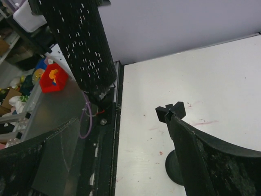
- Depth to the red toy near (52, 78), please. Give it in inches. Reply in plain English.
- Measured from the camera, the red toy near (52, 78) is 36.7 inches away.
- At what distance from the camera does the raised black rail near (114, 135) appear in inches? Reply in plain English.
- From the lens, the raised black rail near (114, 135) is about 25.2 inches away.
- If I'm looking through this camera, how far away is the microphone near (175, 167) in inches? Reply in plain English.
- The image puts the microphone near (175, 167) at a depth of 19.4 inches.
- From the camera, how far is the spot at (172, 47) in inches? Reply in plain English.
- The spot at (172, 47) is at a depth of 32.2 inches.
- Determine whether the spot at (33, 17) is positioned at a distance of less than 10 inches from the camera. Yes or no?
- No
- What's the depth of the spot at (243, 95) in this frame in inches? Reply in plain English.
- Seen from the camera, the spot at (243, 95) lies at a depth of 22.2 inches.
